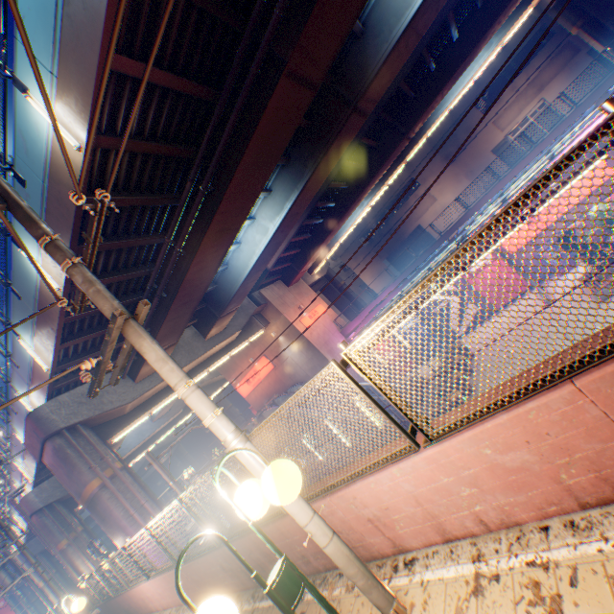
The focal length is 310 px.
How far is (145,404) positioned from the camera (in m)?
17.9

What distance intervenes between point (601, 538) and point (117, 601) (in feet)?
54.0

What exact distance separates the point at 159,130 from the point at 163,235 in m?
4.02

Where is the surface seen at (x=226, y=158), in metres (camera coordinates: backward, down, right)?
(-9.44, -4.56, -2.46)

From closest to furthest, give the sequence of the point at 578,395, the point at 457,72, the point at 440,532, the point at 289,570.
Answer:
the point at 289,570 → the point at 578,395 → the point at 440,532 → the point at 457,72

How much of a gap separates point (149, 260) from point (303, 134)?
8.48 meters

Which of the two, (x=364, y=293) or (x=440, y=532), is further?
(x=364, y=293)

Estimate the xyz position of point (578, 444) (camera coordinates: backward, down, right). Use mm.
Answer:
(-2318, 1040, 2054)

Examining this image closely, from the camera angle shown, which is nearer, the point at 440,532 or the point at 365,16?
the point at 440,532

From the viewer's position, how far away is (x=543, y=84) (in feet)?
107

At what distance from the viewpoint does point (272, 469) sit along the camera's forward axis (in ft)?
6.80

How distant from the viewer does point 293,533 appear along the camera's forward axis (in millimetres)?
4539

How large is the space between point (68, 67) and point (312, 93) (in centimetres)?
615

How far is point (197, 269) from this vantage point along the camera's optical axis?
12.4 m

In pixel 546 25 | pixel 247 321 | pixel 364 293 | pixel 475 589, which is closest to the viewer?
pixel 475 589

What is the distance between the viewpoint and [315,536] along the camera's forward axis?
10.1ft

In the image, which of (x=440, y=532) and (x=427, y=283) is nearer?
(x=427, y=283)

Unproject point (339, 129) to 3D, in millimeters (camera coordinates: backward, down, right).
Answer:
(-12766, -7360, 1336)

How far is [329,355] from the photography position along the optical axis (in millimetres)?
27297

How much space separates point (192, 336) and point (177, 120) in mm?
15037

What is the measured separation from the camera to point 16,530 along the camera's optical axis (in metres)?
33.3

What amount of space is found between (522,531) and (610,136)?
312cm

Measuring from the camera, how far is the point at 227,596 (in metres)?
6.44
